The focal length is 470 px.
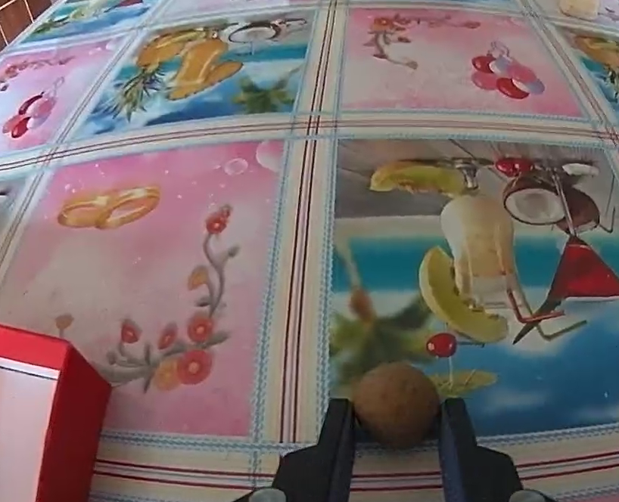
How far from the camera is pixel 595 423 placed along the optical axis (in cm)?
11.2

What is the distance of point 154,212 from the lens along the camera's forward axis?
184 millimetres

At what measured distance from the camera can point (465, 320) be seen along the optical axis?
14.0 centimetres

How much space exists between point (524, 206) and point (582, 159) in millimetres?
47

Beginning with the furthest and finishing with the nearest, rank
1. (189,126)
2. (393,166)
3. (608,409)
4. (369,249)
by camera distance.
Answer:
(189,126), (393,166), (369,249), (608,409)

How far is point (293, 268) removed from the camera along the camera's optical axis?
159mm

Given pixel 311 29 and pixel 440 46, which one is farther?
pixel 311 29

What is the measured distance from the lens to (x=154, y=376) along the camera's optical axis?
14.0 centimetres

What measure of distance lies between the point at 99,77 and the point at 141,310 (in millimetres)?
191

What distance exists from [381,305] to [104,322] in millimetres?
98

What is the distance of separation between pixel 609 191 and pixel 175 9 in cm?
32.7

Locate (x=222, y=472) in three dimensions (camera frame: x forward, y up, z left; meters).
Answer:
(0.120, -0.061, 0.027)

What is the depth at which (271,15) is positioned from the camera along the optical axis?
0.291m

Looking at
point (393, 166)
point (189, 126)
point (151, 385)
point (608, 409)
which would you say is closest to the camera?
point (608, 409)

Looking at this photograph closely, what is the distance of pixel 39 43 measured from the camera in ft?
1.060

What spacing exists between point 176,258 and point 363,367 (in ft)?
0.262

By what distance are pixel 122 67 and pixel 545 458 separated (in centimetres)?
30.7

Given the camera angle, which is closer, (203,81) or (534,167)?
(534,167)

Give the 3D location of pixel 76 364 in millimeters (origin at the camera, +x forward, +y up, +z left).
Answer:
(119, -30, 68)

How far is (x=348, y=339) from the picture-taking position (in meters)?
0.141

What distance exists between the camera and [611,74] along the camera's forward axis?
0.744 feet

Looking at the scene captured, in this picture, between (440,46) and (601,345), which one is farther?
(440,46)

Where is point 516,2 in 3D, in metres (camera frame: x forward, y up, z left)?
(0.293, 0.195, -0.146)
